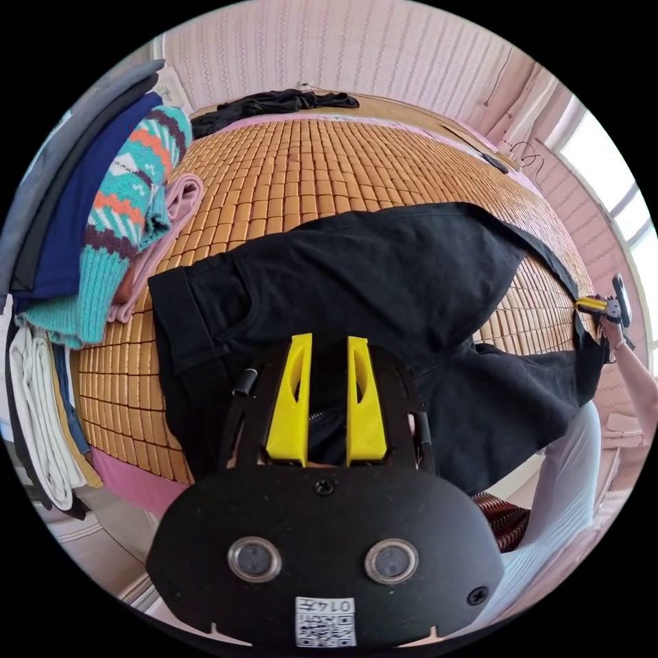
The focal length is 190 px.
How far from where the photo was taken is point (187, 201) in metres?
0.210

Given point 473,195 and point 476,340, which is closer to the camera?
point 476,340

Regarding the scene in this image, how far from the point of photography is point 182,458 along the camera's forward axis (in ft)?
0.475

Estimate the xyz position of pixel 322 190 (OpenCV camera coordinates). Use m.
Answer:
(-0.015, -0.233, 0.260)

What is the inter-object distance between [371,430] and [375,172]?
1.402ft

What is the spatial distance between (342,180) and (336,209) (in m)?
0.088

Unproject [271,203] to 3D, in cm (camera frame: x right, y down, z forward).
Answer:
(-9.2, -19.9, 24.5)

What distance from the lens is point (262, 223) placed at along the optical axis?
232 millimetres

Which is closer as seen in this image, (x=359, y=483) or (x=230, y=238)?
(x=359, y=483)

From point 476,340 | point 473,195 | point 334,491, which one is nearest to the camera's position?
point 334,491

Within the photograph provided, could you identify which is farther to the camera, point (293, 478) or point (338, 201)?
point (338, 201)

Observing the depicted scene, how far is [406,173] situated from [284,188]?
26.3 centimetres

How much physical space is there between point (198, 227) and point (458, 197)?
1.698 feet

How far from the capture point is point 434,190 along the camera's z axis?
302 millimetres

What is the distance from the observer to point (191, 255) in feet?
0.693

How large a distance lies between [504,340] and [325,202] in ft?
1.125

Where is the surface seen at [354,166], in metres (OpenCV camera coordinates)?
(0.044, -0.334, 0.294)

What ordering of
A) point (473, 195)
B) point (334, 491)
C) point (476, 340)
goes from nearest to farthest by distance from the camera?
point (334, 491), point (476, 340), point (473, 195)

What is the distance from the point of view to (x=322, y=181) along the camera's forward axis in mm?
268

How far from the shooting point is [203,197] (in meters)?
0.240

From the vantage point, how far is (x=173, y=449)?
0.146m

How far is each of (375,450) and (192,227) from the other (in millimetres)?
356

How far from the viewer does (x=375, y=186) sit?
0.278 metres
